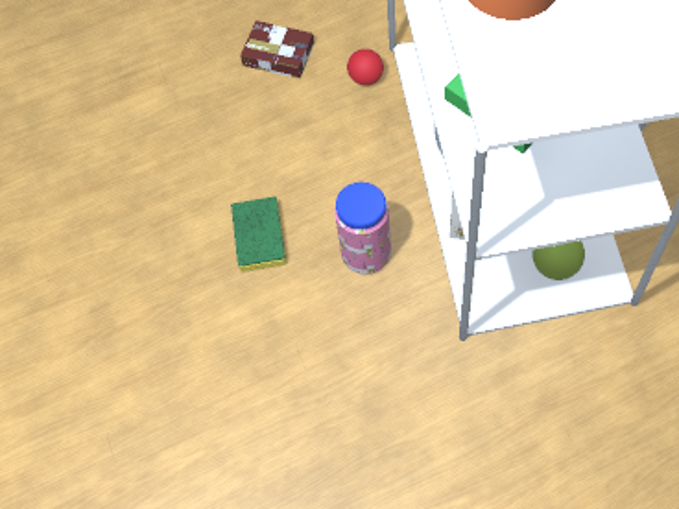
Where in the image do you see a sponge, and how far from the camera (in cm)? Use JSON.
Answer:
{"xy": [259, 235], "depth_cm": 140.6}

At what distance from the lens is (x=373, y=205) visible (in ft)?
4.18

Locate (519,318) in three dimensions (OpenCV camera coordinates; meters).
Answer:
(0.247, 0.088, 1.339)

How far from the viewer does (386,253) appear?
1365 millimetres

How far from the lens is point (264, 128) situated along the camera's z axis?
151.6 cm

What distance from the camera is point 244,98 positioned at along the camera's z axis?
5.061ft

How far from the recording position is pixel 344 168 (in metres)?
1.47

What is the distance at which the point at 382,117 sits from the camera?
1509 millimetres

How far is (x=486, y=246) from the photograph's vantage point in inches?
44.29

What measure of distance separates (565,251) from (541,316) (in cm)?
9.8

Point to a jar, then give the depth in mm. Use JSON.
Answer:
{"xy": [364, 227], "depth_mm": 1269}

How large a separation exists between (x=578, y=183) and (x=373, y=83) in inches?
18.60

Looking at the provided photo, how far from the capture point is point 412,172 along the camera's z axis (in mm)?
1463

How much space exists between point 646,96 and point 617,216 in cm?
24.0

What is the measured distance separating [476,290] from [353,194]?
22.9 cm

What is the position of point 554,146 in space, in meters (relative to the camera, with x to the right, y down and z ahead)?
(0.262, -0.131, 1.177)
